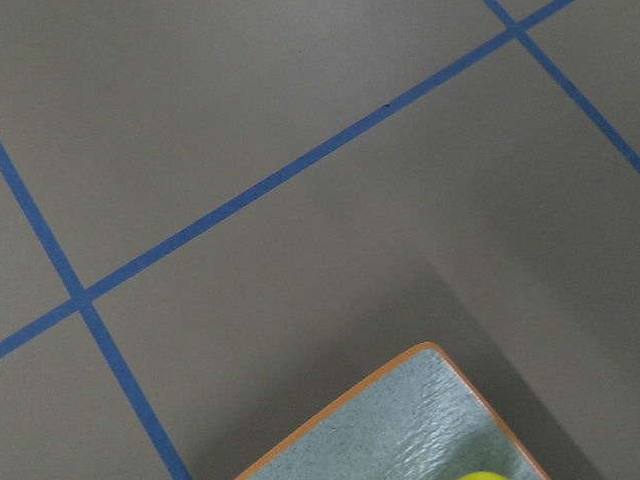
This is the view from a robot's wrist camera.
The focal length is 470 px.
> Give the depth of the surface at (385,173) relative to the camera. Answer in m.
0.360 m
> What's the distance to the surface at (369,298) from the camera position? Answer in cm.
33.5 cm
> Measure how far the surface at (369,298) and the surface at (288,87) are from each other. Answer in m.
0.179 m
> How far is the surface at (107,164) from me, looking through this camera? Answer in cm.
35.4 cm
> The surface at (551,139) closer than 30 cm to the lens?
nope
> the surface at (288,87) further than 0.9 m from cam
nope
